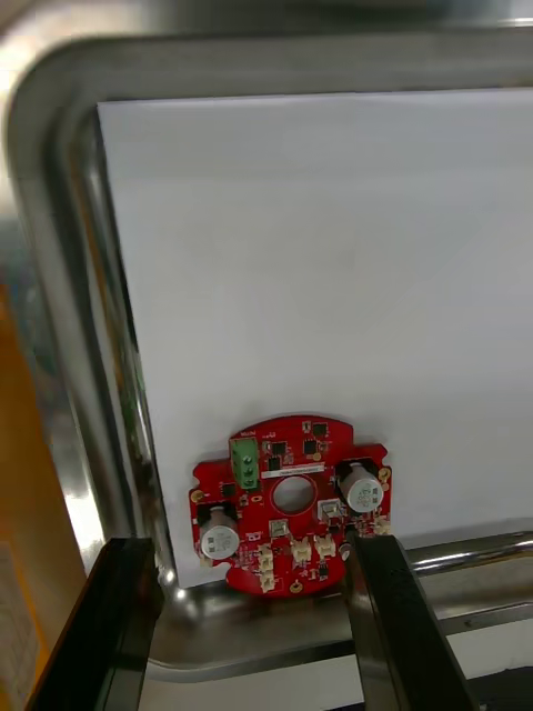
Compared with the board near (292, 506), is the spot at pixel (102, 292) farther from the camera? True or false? false
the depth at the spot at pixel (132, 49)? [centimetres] Approximately 11.2cm.
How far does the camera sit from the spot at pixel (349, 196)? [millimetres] Its depth is about 157mm.
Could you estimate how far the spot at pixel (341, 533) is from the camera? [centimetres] The depth is 20.0cm.
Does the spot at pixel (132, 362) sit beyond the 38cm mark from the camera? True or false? false
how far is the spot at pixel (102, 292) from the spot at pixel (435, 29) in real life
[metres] I'd say 0.127m.
